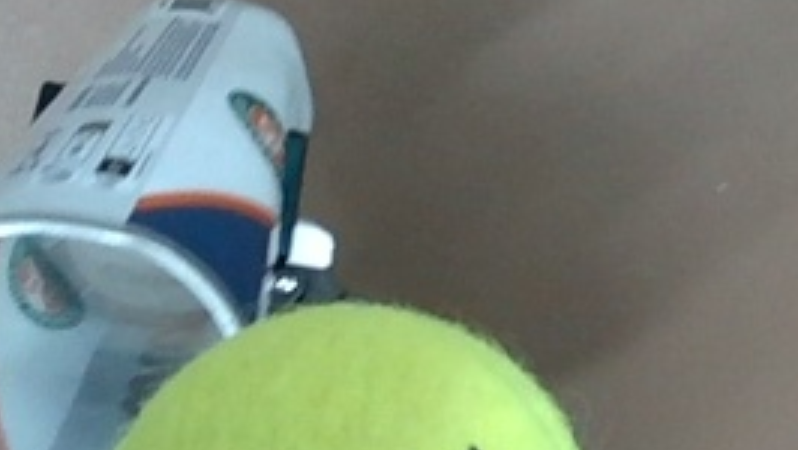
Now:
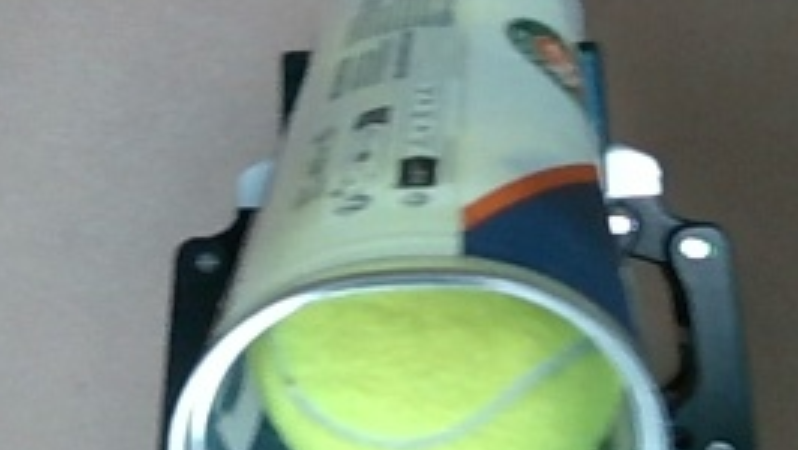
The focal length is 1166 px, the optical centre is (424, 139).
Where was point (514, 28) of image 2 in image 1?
[236, 96]
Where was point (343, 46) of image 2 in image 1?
[92, 78]
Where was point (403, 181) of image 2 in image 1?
[101, 169]
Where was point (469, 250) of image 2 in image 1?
[134, 221]
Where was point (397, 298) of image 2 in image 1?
[81, 250]
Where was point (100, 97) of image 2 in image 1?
out of view
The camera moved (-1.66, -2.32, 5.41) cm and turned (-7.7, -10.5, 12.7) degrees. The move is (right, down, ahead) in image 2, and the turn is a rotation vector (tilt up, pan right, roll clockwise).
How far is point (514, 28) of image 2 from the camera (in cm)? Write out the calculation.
Match in image 1: (236, 96)
Lens distortion: small
With the camera's turn undone = (236, 96) rotated by (7.7, 10.5, -12.7) degrees = (427, -41)
Disparity in x = 427 − 514 = -87 px
Pixels from centre = 427 − 424 = 3 px
Depth = (focal length × move right − pixels from centre × move ahead) ÷ disparity = (1166 × (-1.66) − 3 × 5.41) ÷ (-87) = (-1935.56 − 16.23) ÷ (-87) = -1951.79 ÷ (-87) = 22.4 cm
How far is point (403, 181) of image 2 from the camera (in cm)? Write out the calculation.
Match in image 1: (101, 169)
Lens distortion: small
With the camera's turn undone = (101, 169) rotated by (7.7, 10.5, -12.7) degrees = (317, 59)
Disparity in y = 59 − 181 = -122 px
Pixels from centre = 59 − 139 = -80 px
Depth = (focal length × move down − pixels from centre × move ahead) ÷ disparity = (1166 × (-2.32) − (-80) × 5.41) ÷ (-122) = (-2705.12 − (-432.8)) ÷ (-122) = -2272.32 ÷ (-122) = 18.6 cm
